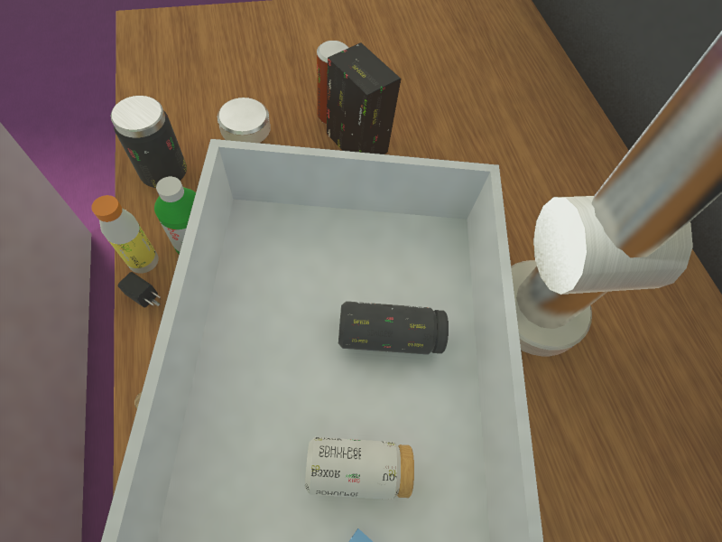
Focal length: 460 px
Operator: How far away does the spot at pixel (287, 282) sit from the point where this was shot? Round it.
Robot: roughly 67 cm
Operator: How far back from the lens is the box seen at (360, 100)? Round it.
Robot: roughly 66 cm
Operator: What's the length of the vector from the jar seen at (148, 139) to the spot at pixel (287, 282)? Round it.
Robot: roughly 27 cm
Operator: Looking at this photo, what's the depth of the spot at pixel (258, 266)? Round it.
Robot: roughly 67 cm
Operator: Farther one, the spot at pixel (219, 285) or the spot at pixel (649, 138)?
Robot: the spot at pixel (219, 285)
